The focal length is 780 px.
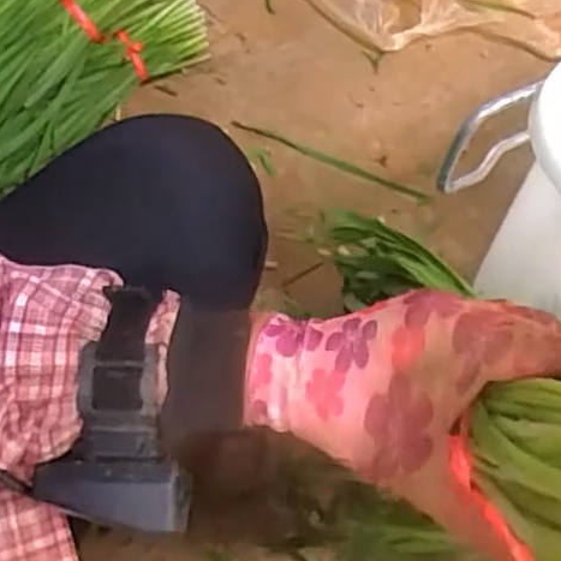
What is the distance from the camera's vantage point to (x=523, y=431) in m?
0.298

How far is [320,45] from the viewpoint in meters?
1.001

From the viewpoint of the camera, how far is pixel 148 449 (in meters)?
0.368

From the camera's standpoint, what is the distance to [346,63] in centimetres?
99.5

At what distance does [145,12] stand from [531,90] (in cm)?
50.5

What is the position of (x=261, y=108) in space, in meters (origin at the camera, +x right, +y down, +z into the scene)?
(-0.025, -0.219, 0.966)

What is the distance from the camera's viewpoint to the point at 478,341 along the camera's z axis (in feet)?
1.071

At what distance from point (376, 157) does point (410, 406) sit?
2.131 ft

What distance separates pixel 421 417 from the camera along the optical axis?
0.332 metres

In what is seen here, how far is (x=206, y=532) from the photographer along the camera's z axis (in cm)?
76.0

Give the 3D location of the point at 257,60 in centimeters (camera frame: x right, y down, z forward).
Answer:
(-3.0, -28.9, 98.7)

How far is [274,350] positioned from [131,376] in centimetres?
6.5

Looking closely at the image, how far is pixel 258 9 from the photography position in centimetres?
102.2

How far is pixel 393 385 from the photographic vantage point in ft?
1.095

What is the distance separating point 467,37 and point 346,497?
0.605 metres

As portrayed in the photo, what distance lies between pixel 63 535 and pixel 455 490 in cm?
20.2

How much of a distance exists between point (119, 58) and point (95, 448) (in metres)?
0.631

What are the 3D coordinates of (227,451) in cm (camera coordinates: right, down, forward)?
(-5.5, 16.3, 80.2)
